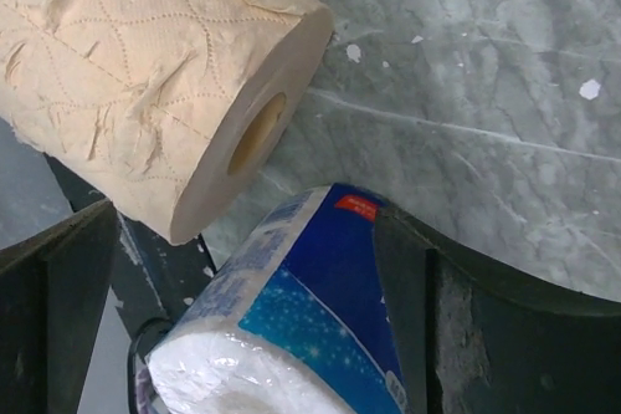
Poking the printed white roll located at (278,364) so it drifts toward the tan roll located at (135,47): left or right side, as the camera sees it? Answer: Right.
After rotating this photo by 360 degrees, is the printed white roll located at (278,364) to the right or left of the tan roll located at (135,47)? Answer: Right.
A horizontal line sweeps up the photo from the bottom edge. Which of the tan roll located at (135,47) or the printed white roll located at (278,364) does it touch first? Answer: The printed white roll.
